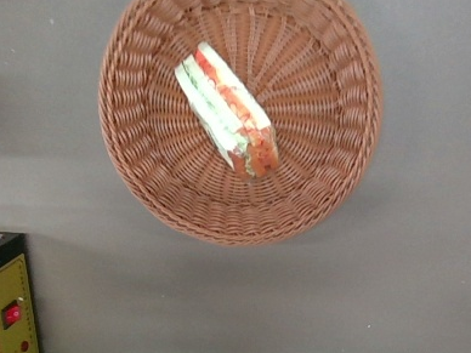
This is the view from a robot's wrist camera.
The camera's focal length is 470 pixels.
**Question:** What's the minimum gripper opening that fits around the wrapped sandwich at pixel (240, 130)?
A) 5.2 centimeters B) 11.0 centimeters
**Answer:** A)

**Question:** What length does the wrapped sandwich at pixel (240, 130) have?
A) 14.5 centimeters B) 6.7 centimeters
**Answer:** A)

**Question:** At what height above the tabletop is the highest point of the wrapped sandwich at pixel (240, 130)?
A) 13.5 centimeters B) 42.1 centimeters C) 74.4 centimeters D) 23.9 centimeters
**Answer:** A)

